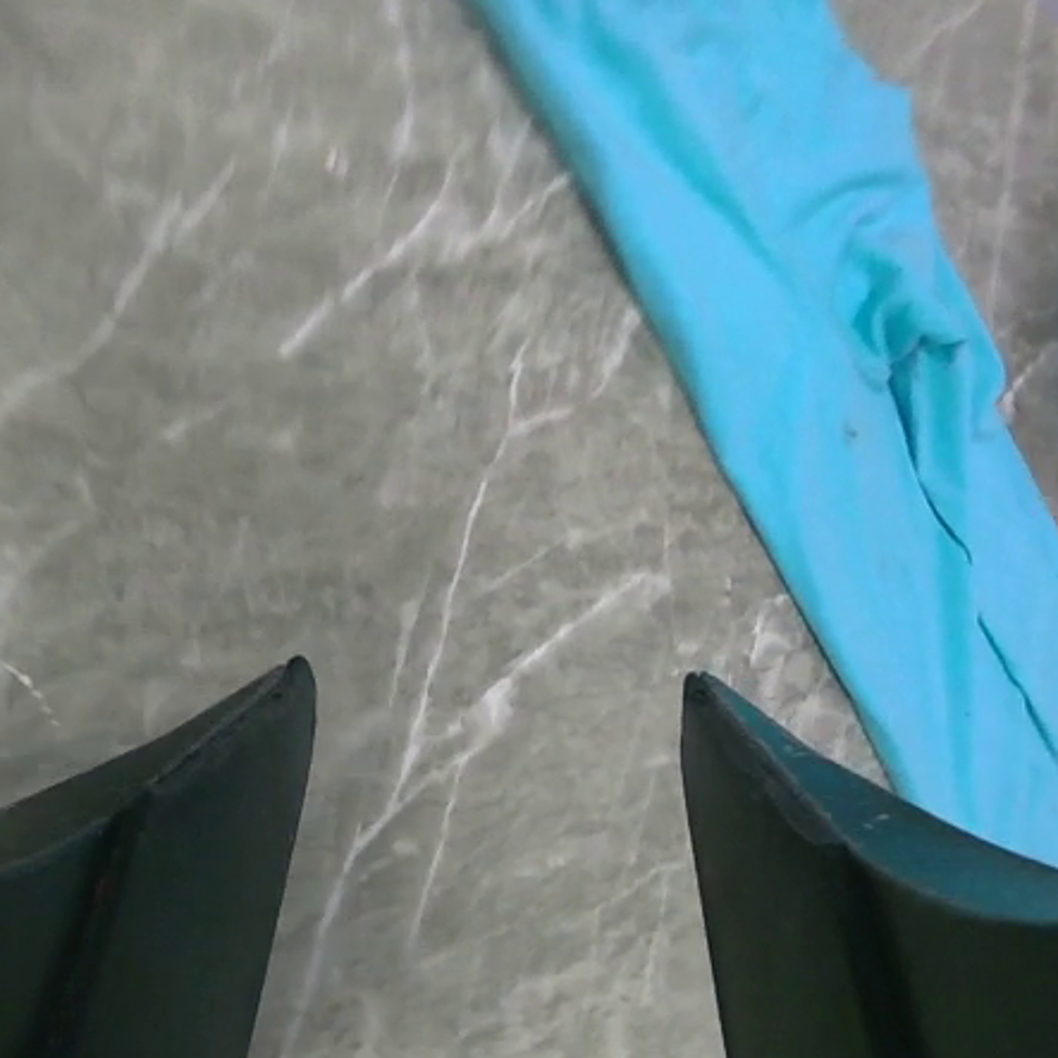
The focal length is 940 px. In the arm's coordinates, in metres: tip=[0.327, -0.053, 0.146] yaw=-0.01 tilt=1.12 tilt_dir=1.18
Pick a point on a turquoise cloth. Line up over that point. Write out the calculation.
Turquoise cloth: pixel (743, 161)
Where the gripper would land: (214, 683)
Offset right in the picture ~ 0.204 m
Offset up in the picture ~ 0.218 m
Picture right, in the arm's axes = (cos(yaw), sin(yaw)) = (cos(-0.01), sin(-0.01)) = (1.000, -0.010)
Picture up, in the arm's axes = (-sin(yaw), cos(yaw)) = (0.010, 1.000)
Move = offset right * picture right + offset up * picture up = 0.204 * (1.000, -0.010) + 0.218 * (0.010, 1.000) = (0.206, 0.216) m
Target = tip + move = (0.327, -0.053) + (0.206, 0.216) = (0.533, 0.163) m
Distance to move = sqrt(0.206**2 + 0.216**2) = 0.298 m
Lined up already (within 0.02 m)? 0.298 >= 0.02, so no
